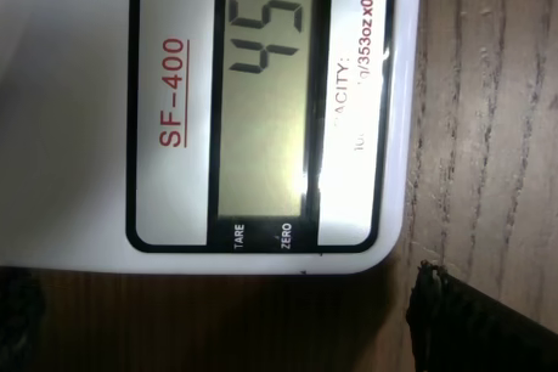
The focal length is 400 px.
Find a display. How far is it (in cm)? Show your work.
Position in the image: (263, 178)
Opposite edges: (223, 94), (306, 97)
Apparent span = √((306 − 223)² + (97 − 94)²) = 83 px
Physical span ≈ 1.9 cm
Depth = focal length × physical span / apparent span = 400 × 1.9 / 83 = 9.2 cm
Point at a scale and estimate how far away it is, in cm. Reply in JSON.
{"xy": [221, 169], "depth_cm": 8.8}
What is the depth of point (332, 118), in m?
0.088
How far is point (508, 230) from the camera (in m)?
0.102
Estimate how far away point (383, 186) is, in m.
0.090
